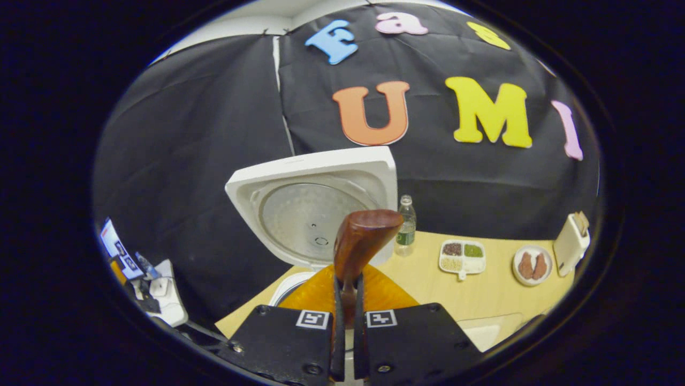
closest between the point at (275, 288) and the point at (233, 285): The point at (275, 288)
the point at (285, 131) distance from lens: 681 millimetres
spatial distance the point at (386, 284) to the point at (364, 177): 111 millimetres
